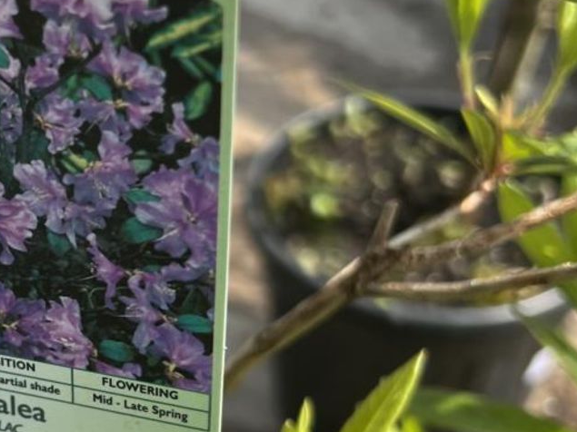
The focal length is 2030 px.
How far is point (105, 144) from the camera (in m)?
0.302
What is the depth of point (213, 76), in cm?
29.2
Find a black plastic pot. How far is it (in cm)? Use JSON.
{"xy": [388, 331], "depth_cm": 67.0}
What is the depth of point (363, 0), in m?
1.002
